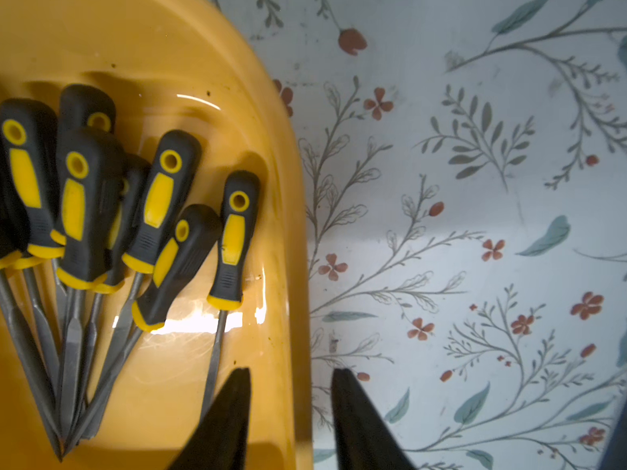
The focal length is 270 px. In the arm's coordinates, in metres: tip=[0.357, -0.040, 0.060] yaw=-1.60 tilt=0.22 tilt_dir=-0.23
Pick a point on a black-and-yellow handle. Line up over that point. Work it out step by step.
Black-and-yellow handle: at (186, 249)
Where the gripper would land: (295, 382)
Error right in the picture ~ -0.043 m
Error up in the picture ~ 0.037 m
Picture right, in the arm's axes = (cos(yaw), sin(yaw)) = (cos(-1.60), sin(-1.60)) = (-0.029, -1.000)
Picture up, in the arm's axes = (-sin(yaw), cos(yaw)) = (1.000, -0.029)
Move = error right * picture right + error up * picture up = -0.043 * (-0.029, -1.000) + 0.037 * (1.000, -0.029) = (0.038, 0.042) m
Goal = tip + move = (0.357, -0.040) + (0.038, 0.042) = (0.395, 0.002) m
Distance to move = sqrt(0.038**2 + 0.042**2) = 0.057 m
Lined up already (within 0.02 m)? 0.057 >= 0.02, so no
